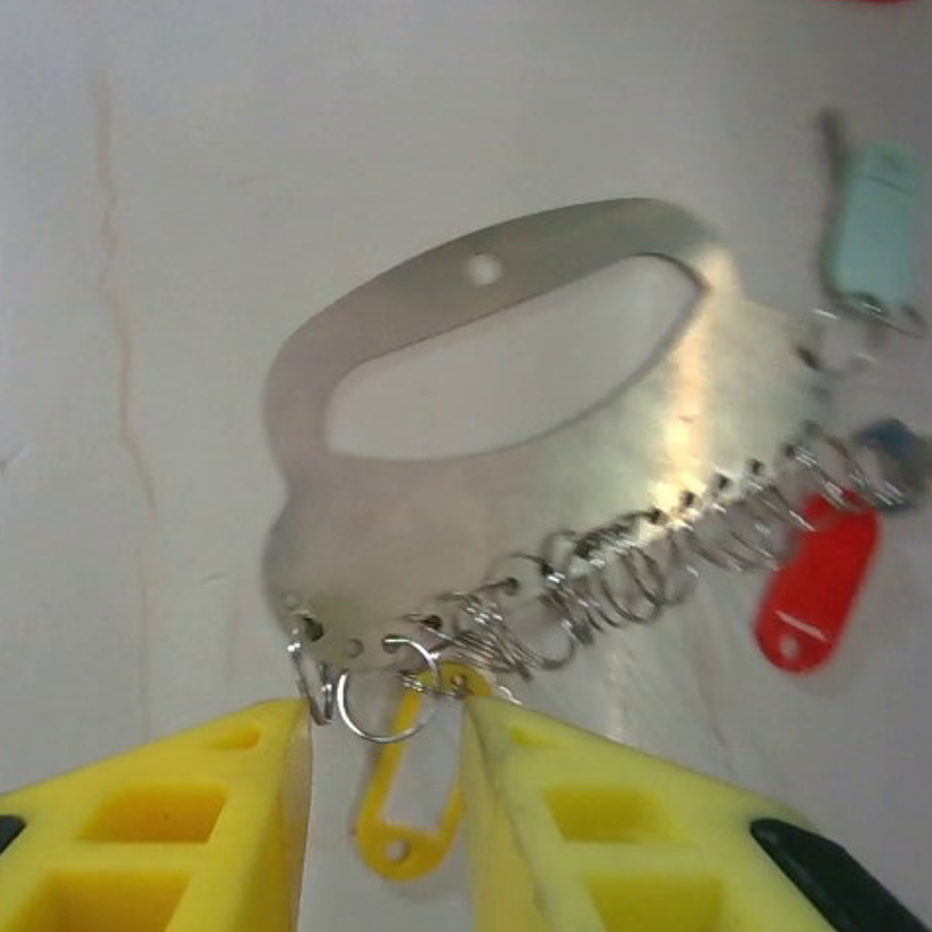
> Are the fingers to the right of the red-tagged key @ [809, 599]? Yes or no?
no
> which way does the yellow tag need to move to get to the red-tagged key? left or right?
right
